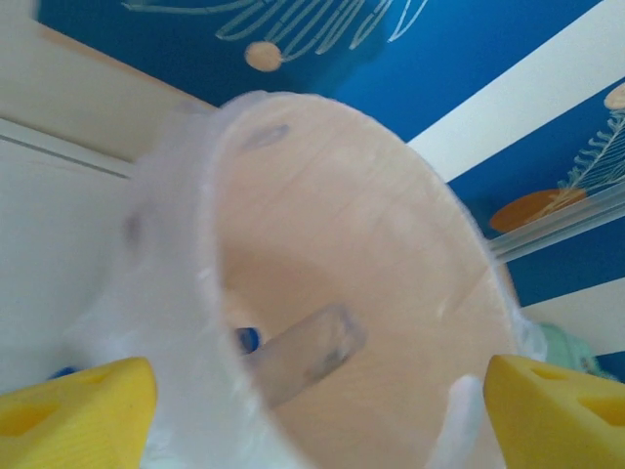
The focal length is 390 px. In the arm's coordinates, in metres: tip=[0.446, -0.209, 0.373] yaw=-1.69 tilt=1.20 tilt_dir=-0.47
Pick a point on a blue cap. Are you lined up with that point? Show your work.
Blue cap: at (249, 340)
Going straight down, the gripper lands at: (198, 416)
Gap right in the picture: about 0.164 m
Gap up in the picture: about 0.136 m
Picture right, in the arm's axes = (cos(yaw), sin(yaw)) = (cos(-1.69), sin(-1.69)) = (-0.119, -0.993)
Picture up, in the arm's axes = (-sin(yaw), cos(yaw)) = (0.993, -0.119)
Move = gap right * picture right + gap up * picture up = 0.164 * (-0.119, -0.993) + 0.136 * (0.993, -0.119) = (0.116, -0.179) m
New position = tip + move = (0.446, -0.209) + (0.116, -0.179) = (0.562, -0.388) m
Distance to move = sqrt(0.116^2 + (-0.179)^2) = 0.213 m
Lined up (within 0.02 m)? 0.213 >= 0.02, so no
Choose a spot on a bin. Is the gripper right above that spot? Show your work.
Bin: at (382, 226)
Going straight down, the gripper lands at: (198, 416)
Gap right in the picture: about 0.166 m
Gap up in the picture: about 0.183 m
Picture right, in the arm's axes = (cos(yaw), sin(yaw)) = (cos(-1.69), sin(-1.69)) = (-0.119, -0.993)
Picture up, in the arm's axes = (-sin(yaw), cos(yaw)) = (0.993, -0.119)
Move = gap right * picture right + gap up * picture up = 0.166 * (-0.119, -0.993) + 0.183 * (0.993, -0.119) = (0.162, -0.187) m
New position = tip + move = (0.446, -0.209) + (0.162, -0.187) = (0.608, -0.396) m
Distance to move = sqrt(0.162^2 + (-0.187)^2) = 0.247 m
Lined up (within 0.02 m)? 0.247 >= 0.02, so no
